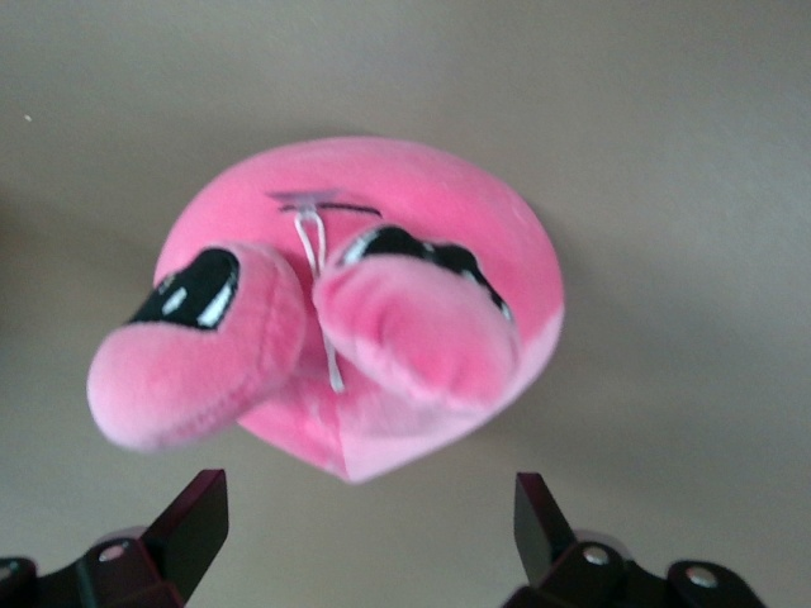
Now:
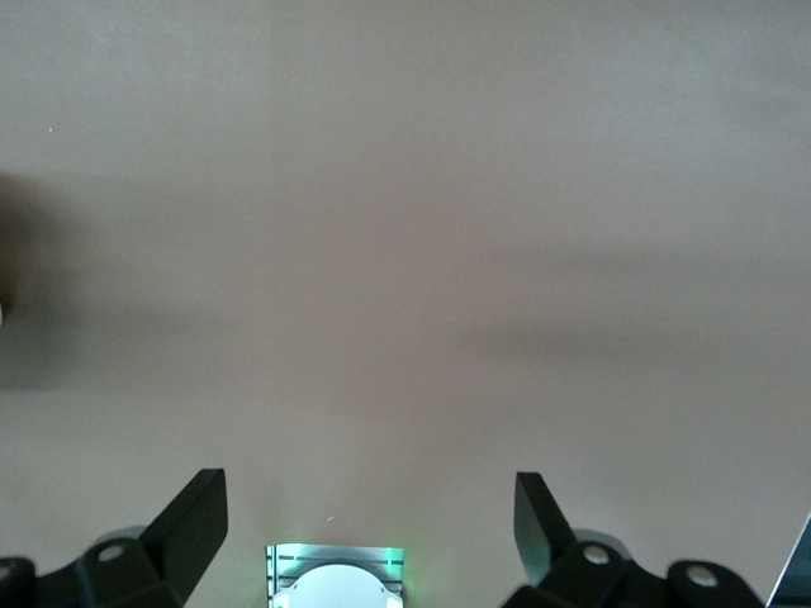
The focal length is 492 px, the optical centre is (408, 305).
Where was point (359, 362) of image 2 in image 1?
[373, 582]
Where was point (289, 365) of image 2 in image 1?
[274, 549]
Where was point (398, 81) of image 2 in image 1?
[614, 243]
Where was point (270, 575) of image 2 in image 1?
out of view
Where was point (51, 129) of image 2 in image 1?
[23, 114]
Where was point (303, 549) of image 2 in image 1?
out of view
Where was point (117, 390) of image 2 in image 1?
[19, 490]
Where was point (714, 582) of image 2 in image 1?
on the gripper
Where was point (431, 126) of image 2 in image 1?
[634, 327]
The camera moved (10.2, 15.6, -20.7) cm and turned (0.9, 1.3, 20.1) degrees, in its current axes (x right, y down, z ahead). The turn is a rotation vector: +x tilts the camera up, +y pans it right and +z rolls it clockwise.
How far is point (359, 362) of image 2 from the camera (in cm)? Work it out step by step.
Match in image 1: (373, 582)
Lens distortion: small
With the camera's turn undone = (373, 582) rotated by (-0.9, -1.3, -20.1) degrees = (461, 589)
Disparity in y = 589 - 362 = 227 px
Pixels from centre = 589 - 305 = 284 px
Depth = (focal length * move down - pixels from centre * move ahead) / disparity = (492 * 15.6 - 284 * (-20.7)) / 227 = (7675.2 - (-5878.8)) / 227 = 13554 / 227 = 59.7 cm
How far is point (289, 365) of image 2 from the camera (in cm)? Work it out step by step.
Match in image 1: (274, 549)
Lens distortion: small
With the camera's turn undone = (274, 549) rotated by (-0.9, -1.3, -20.1) degrees = (356, 593)
Disparity in y = 593 - 365 = 228 px
Pixels from centre = 593 - 305 = 288 px
Depth = (focal length * move down - pixels from centre * move ahead) / disparity = (492 * 15.6 - 288 * (-20.7)) / 228 = (7675.2 - (-5961.6)) / 228 = 13636.8 / 228 = 59.8 cm
